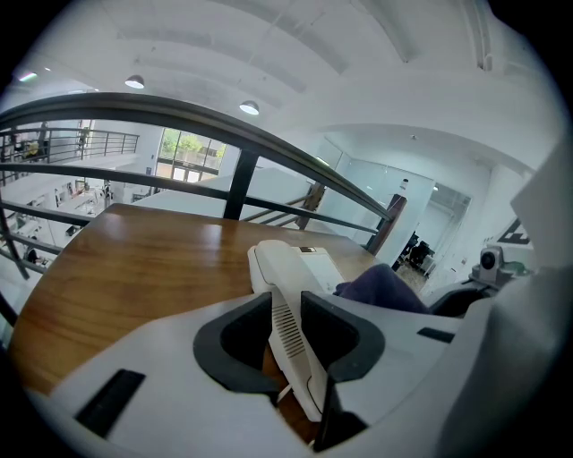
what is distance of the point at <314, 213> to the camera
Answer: 71.3 cm
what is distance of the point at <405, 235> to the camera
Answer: 347.1 cm
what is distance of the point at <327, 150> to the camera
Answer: 458.4 cm
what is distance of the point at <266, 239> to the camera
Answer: 38.7 cm
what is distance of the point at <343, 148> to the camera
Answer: 469.6 cm
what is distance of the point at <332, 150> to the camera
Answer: 466.9 cm
